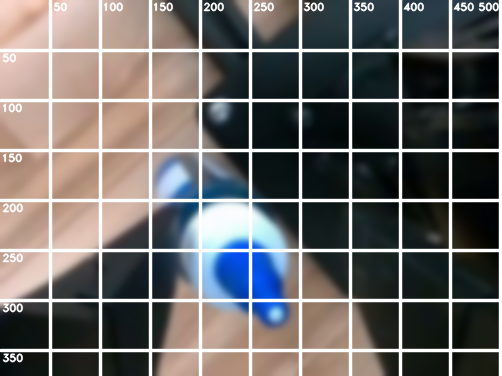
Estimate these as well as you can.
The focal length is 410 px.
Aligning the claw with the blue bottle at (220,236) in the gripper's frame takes one centimetre left and zero centimetres down.
